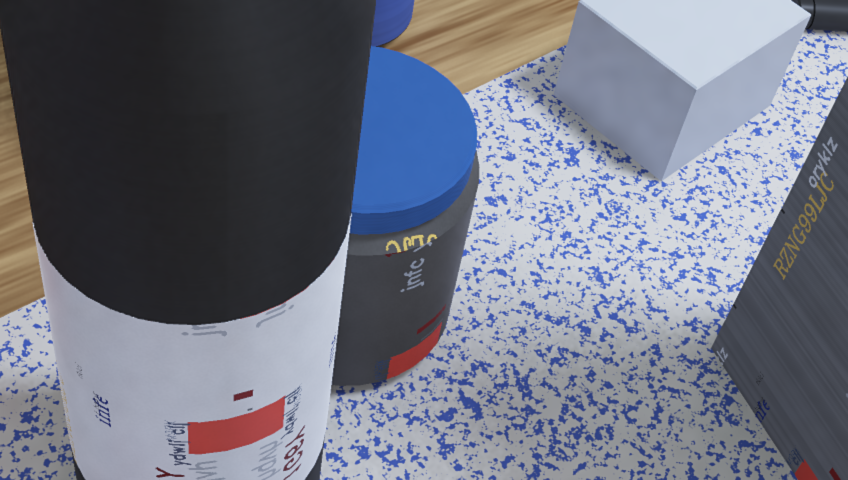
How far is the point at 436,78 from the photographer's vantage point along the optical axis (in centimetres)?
48.0

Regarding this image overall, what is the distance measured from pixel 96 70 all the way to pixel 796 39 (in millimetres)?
418

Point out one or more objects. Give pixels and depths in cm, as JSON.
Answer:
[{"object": "box", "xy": [675, 71], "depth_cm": 56.9}]

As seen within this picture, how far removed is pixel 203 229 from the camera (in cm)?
31.2

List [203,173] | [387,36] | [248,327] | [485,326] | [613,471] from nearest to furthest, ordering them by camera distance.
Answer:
1. [203,173]
2. [248,327]
3. [613,471]
4. [485,326]
5. [387,36]

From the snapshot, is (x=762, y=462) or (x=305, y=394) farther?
(x=762, y=462)

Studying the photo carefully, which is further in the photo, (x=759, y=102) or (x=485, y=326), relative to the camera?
(x=759, y=102)

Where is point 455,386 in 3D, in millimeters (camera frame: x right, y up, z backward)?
(13, -58, -524)

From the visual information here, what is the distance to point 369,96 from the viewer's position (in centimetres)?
47.0

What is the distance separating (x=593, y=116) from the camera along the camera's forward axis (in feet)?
2.044

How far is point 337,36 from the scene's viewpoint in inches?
11.59

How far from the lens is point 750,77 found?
60.3cm

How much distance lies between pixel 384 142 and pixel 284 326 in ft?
0.383

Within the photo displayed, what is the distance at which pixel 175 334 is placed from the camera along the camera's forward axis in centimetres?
34.3

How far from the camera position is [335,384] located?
510 mm

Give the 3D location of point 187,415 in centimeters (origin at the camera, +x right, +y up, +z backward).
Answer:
(-6.7, -5.0, -37.4)

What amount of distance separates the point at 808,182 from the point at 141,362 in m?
0.244

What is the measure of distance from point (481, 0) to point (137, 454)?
359mm
